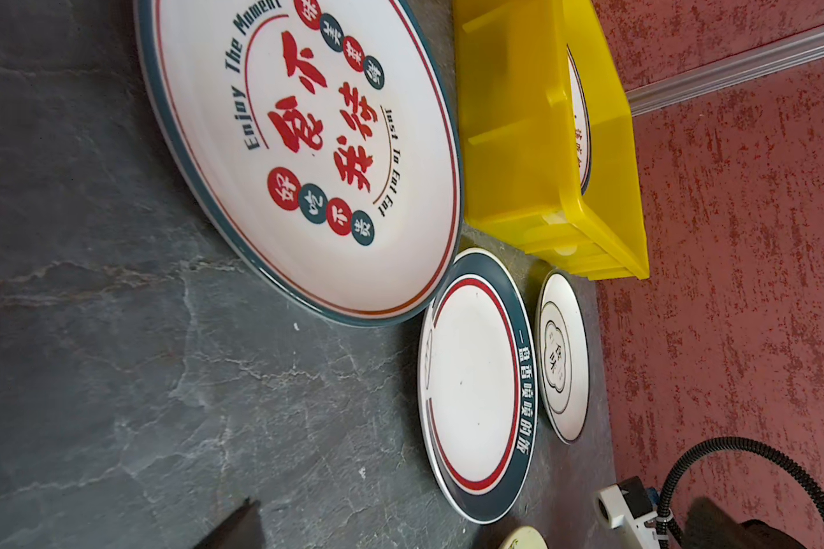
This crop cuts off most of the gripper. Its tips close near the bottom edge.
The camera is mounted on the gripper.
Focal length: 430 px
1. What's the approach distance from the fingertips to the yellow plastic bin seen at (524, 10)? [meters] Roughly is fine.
0.32 m more.
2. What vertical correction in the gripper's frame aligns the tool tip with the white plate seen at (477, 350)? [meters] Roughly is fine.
It's 0.11 m down in the gripper's frame.
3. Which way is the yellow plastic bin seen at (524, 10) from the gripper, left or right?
Right!
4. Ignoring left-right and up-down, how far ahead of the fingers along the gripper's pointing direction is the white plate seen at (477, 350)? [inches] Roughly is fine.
8 in or so.
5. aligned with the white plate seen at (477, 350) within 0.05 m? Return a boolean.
False
